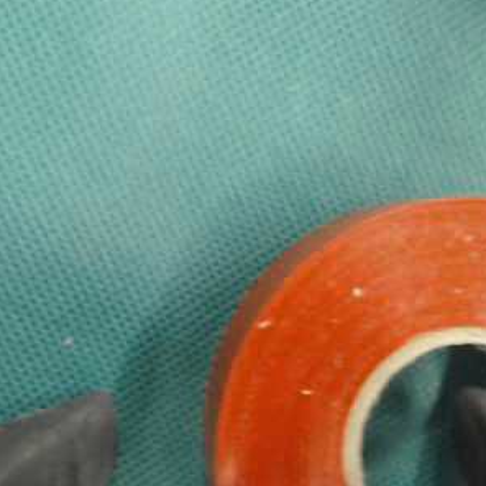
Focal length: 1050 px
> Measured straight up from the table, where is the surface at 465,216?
15 mm
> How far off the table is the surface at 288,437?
15 mm
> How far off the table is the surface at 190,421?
0 mm
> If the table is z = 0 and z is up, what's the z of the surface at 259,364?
15 mm
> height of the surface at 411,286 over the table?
15 mm
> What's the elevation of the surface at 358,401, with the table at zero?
15 mm
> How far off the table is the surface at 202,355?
0 mm
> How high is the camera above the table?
159 mm
